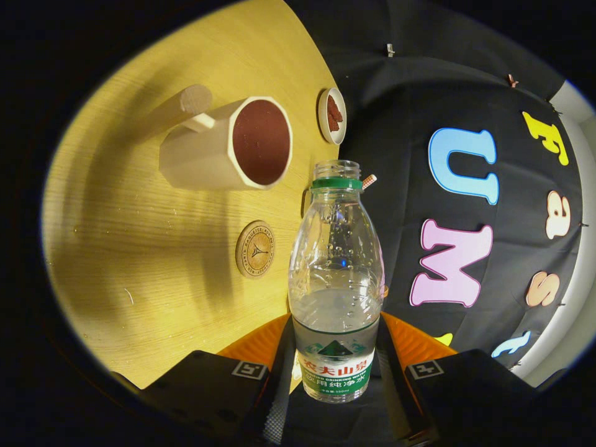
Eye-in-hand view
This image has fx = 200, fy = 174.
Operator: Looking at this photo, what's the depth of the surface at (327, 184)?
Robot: 10.5 cm
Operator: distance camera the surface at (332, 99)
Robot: 50.0 cm
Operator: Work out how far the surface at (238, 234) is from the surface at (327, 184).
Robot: 19.2 cm
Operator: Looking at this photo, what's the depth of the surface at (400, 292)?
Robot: 59.6 cm
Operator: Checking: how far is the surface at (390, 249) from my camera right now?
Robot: 60.8 cm
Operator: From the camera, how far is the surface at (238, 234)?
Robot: 26.6 cm
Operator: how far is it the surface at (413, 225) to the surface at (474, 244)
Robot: 24.1 cm
